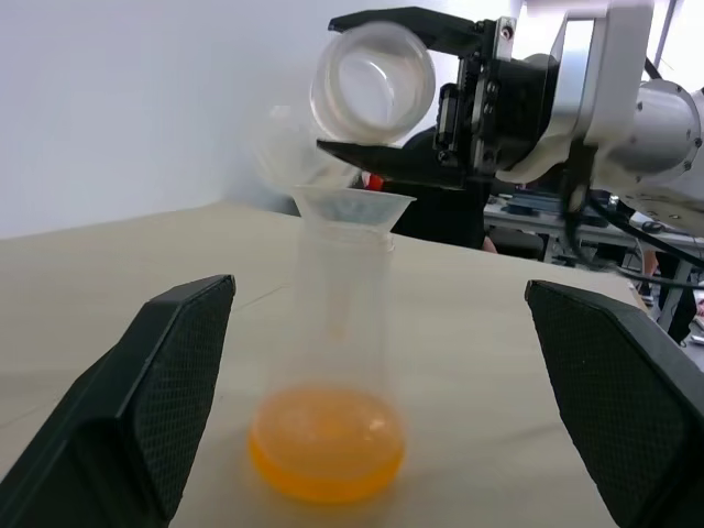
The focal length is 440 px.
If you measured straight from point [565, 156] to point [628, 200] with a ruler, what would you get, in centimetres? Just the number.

9.6

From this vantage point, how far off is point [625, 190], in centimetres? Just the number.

25.2

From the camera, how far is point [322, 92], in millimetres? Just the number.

205

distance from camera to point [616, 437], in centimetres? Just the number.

6.8

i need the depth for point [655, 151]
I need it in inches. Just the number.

8.6

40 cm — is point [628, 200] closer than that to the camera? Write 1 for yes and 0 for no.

1

